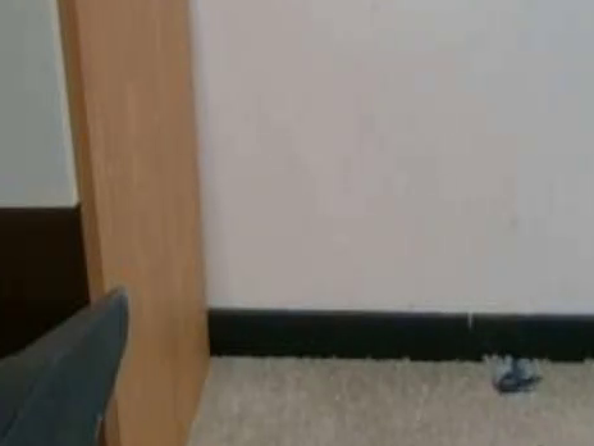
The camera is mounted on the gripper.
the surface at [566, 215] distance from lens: 80 centimetres
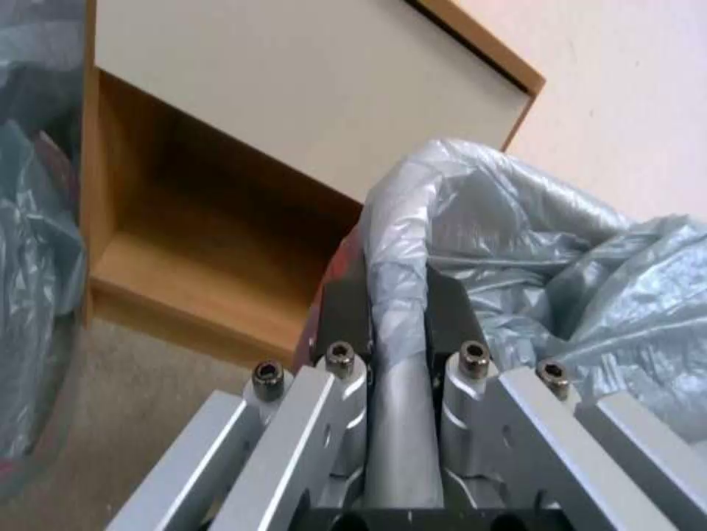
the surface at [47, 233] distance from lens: 37 centimetres
